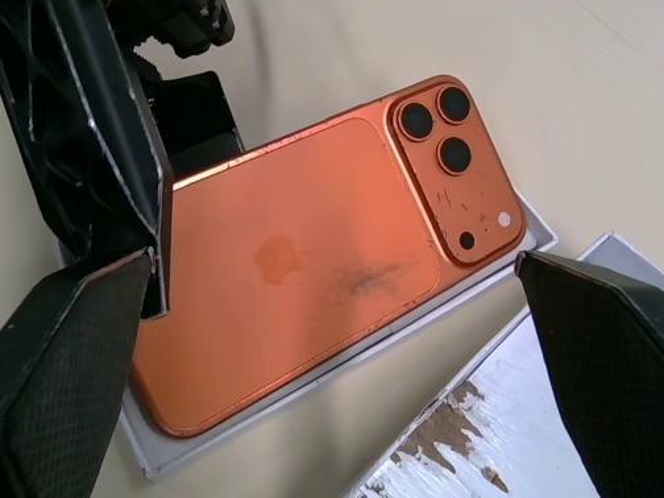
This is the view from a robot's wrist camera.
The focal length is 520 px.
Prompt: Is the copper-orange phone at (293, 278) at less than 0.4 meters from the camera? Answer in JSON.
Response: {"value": true}

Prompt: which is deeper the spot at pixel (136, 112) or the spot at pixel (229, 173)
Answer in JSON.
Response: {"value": "spot at pixel (229, 173)"}

